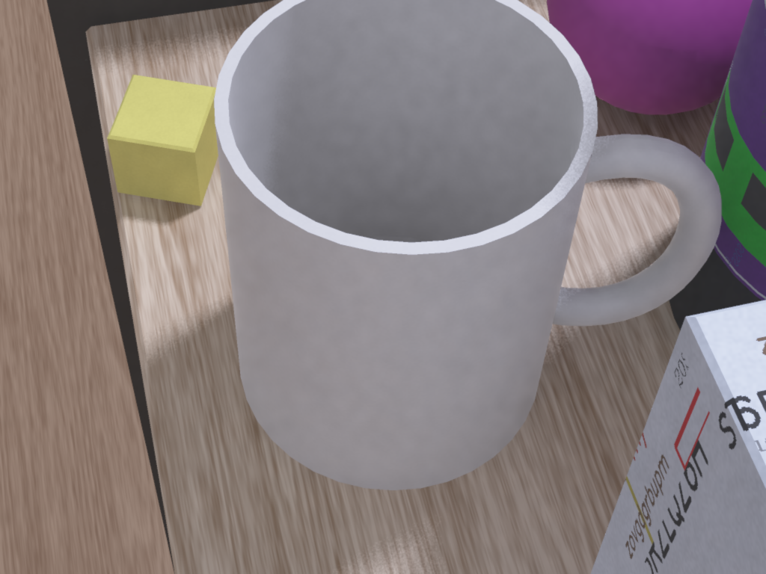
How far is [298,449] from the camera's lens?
14.00 inches

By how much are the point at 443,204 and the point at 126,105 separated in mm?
96

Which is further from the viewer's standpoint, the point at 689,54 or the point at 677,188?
the point at 689,54

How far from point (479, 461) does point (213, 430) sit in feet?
0.230

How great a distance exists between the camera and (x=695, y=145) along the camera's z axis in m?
0.430

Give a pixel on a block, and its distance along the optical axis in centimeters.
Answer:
(164, 140), 39.1 centimeters

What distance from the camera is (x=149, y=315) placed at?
38.7cm

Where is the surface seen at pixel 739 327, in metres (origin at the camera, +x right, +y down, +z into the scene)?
(0.041, 0.005, 0.162)

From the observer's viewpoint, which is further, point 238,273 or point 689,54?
point 689,54

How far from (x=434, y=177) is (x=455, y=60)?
45 mm

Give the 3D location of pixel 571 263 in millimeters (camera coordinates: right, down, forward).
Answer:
(54, -7, 402)

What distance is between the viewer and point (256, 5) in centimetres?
46.0

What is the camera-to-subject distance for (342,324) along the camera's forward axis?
299 millimetres

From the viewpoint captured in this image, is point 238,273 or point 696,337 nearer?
point 696,337

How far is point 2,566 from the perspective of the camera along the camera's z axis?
1.095 metres

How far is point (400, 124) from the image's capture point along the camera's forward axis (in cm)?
36.1

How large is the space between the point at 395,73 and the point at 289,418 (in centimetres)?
9.0

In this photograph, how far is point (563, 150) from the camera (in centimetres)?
32.2
